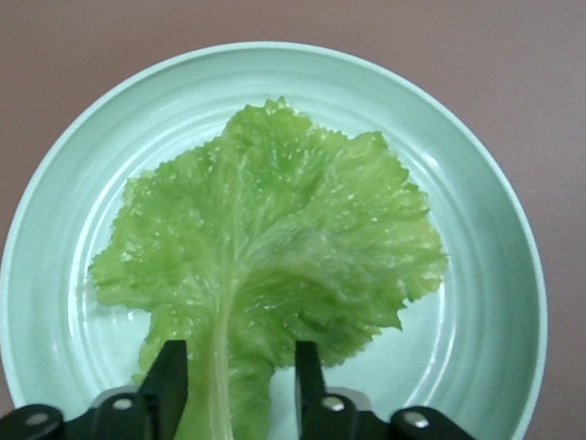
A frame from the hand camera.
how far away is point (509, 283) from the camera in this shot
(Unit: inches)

7.5 inches

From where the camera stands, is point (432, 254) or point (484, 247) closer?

Point (432, 254)

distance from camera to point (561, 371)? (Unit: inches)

7.8 inches

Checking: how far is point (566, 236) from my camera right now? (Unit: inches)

8.6 inches

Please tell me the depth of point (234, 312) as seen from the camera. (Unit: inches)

6.4 inches

